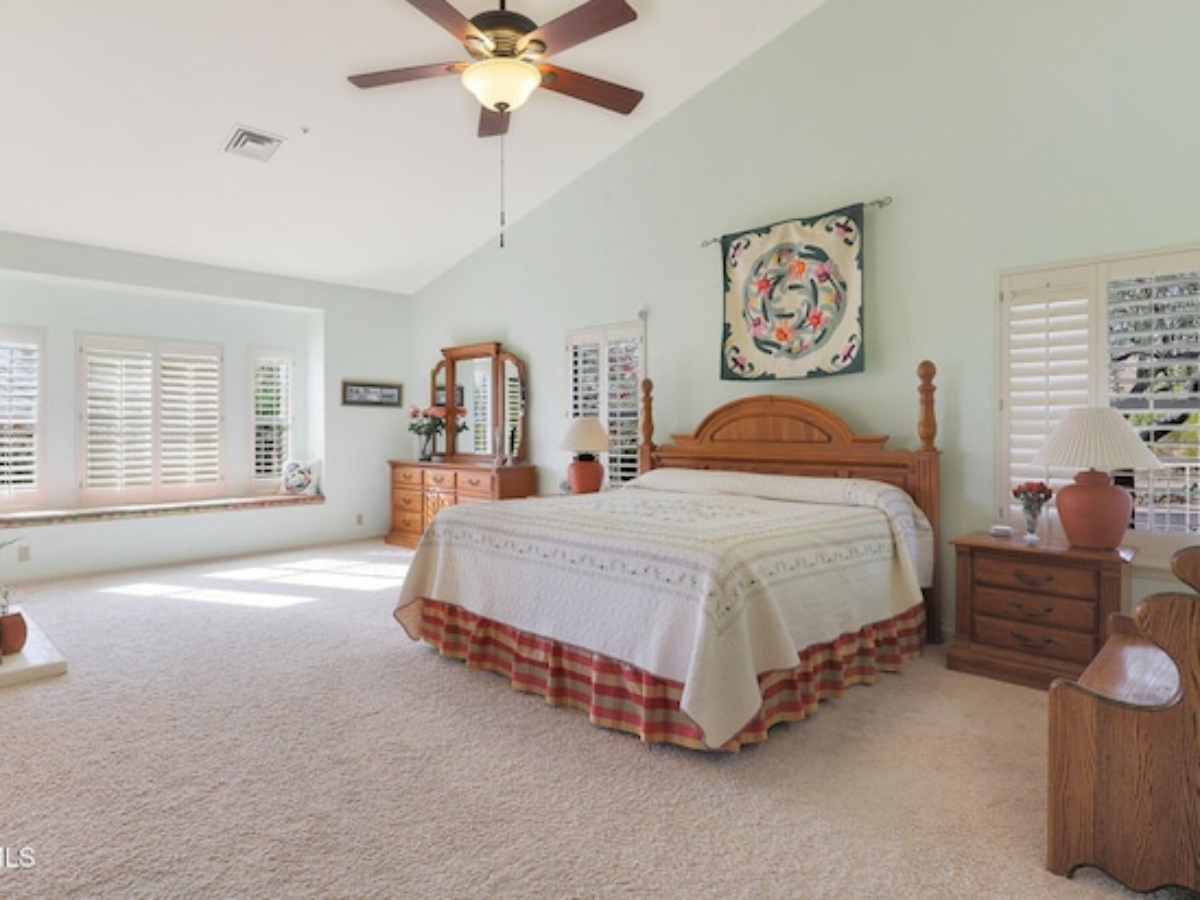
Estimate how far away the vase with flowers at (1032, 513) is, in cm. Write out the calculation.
Edge pixels: (1032, 480), (1032, 540)
Real size ≈ 28.2 cm
Size in pixels = 540 - 480 = 60 px
Focal length ≈ 710 px
Distance = focal length · real size / size in pixels = 710 · 28.2 / 60 = 333.7 cm
